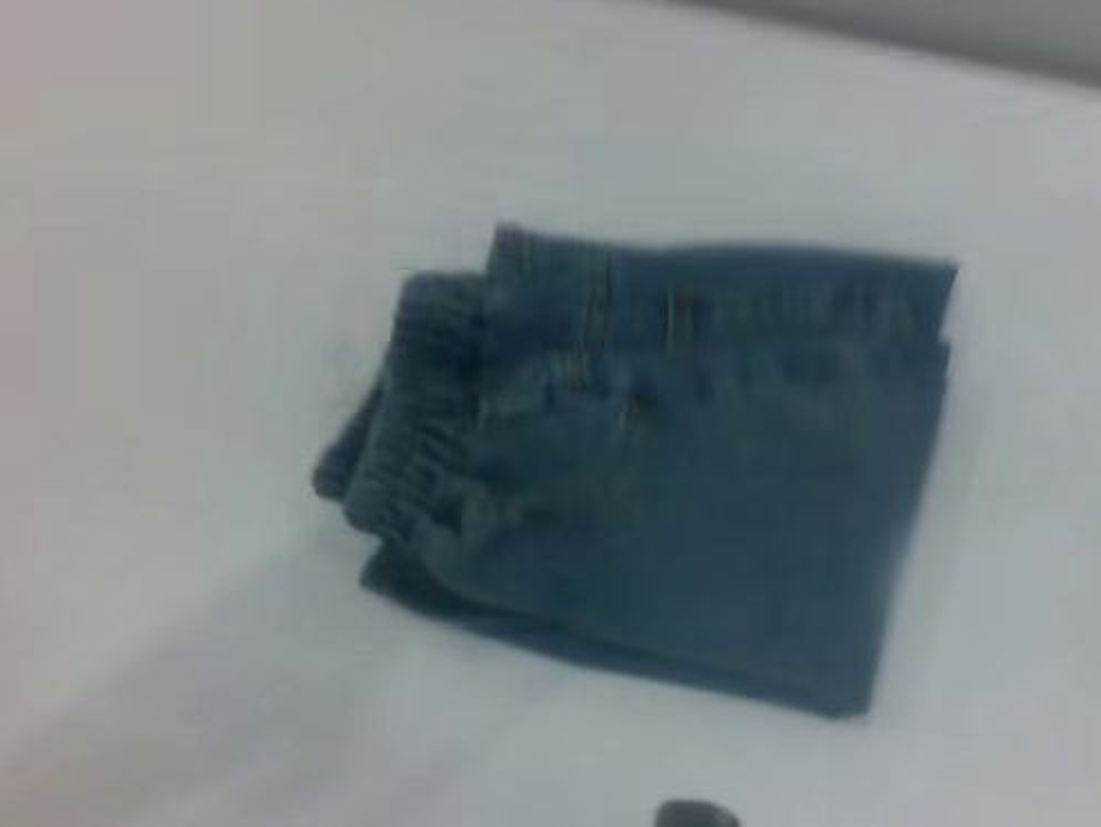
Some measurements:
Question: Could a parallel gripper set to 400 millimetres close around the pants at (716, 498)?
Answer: yes

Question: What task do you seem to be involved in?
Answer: Folding or handling clothing

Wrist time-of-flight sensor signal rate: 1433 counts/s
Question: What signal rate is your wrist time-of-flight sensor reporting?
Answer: 1433 counts/s

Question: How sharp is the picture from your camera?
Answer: Blurry, with soft detail

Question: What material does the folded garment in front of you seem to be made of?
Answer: Blue denim or similar fabric

